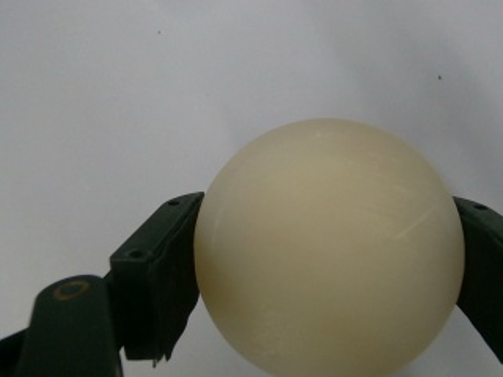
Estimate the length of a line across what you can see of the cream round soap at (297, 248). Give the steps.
True size ≈ 6.4 cm
Endpoints: (195, 248), (462, 248)
Size in the image = 462 − 195 = 267 px
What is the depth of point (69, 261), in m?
0.165
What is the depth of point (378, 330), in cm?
7.5
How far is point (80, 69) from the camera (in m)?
0.175
